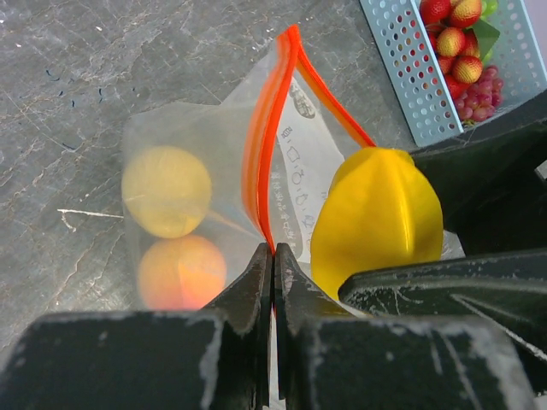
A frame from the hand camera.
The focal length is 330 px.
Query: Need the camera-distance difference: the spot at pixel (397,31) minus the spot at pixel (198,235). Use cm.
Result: 7.6 cm.
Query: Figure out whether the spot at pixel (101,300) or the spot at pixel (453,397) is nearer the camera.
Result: The spot at pixel (453,397).
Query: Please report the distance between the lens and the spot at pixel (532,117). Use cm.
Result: 13.8 cm.
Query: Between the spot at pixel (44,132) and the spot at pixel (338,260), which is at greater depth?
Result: The spot at pixel (44,132).
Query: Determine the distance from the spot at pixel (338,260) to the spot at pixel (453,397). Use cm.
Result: 11.8 cm.
